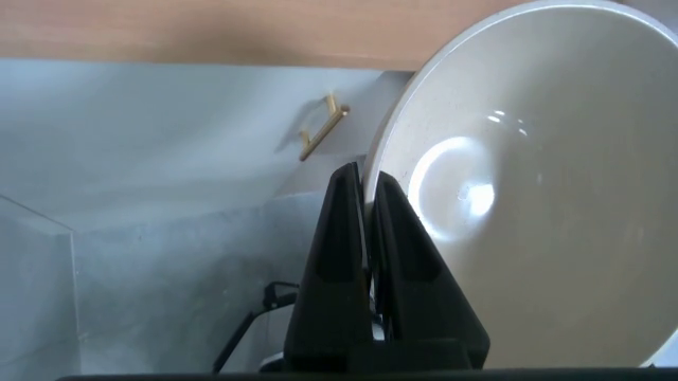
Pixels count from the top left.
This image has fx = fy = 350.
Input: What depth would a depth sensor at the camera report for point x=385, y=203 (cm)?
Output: 9.8 centimetres
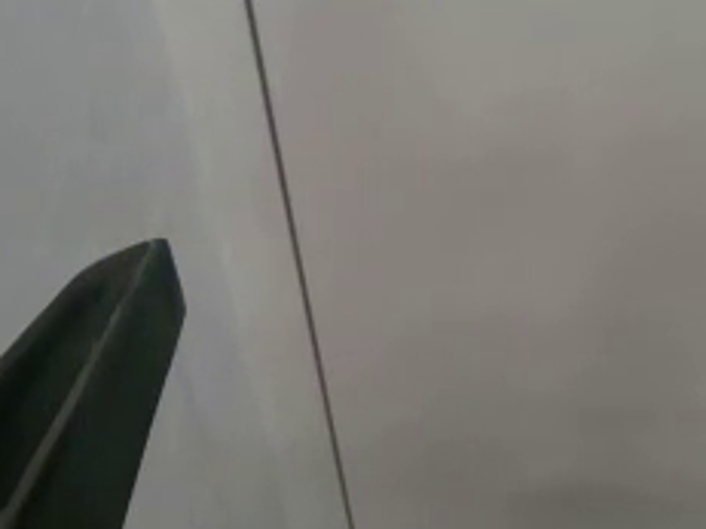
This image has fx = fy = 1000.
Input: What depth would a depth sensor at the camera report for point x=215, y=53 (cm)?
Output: 36.7 centimetres
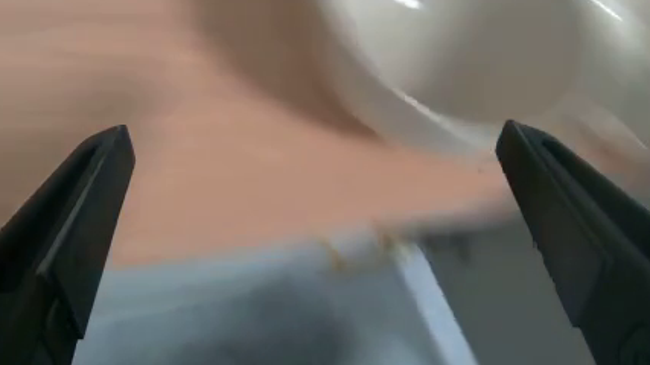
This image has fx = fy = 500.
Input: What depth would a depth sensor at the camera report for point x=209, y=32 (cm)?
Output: 23.9 centimetres
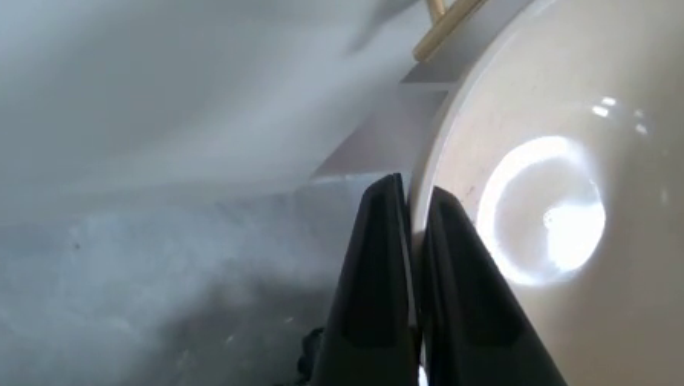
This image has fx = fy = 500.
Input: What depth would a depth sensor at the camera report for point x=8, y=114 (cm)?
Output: 31.0 centimetres
